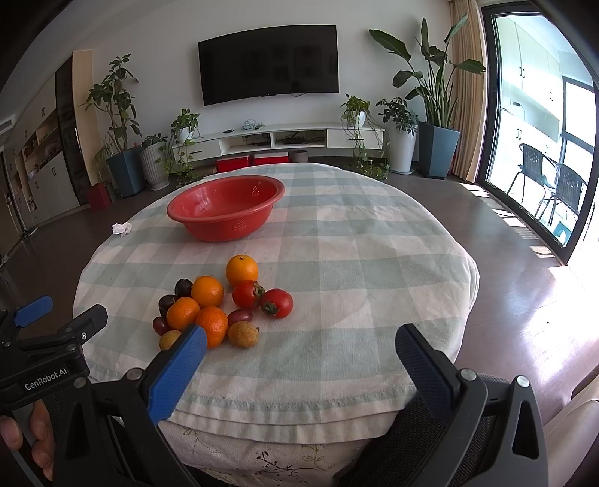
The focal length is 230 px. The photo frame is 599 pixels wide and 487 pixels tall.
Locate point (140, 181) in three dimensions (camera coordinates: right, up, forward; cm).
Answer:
(-182.2, 90.4, 205.1)

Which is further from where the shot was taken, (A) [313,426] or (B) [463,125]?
(B) [463,125]

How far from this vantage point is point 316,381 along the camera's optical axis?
6.81 inches

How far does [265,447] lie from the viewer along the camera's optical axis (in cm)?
12.7

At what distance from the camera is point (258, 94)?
1774mm

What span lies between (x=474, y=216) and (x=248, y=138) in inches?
85.72

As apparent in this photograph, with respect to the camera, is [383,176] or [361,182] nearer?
[361,182]

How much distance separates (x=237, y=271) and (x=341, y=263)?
0.430 feet

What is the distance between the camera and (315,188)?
493mm

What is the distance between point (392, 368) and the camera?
0.17 m

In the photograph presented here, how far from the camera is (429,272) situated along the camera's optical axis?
26.5 centimetres

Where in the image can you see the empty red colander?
(225, 210)

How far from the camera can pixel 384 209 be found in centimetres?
40.8

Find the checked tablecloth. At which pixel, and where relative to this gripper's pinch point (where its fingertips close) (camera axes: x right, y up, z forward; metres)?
[355, 263], offset (0.070, 0.033, 0.162)

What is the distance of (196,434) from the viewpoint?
130mm

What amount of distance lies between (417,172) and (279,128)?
1.46m

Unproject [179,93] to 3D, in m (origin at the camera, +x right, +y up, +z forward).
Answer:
(-1.249, 1.735, 1.670)

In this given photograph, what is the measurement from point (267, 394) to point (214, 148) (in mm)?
2202

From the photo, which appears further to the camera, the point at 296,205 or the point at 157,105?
the point at 157,105
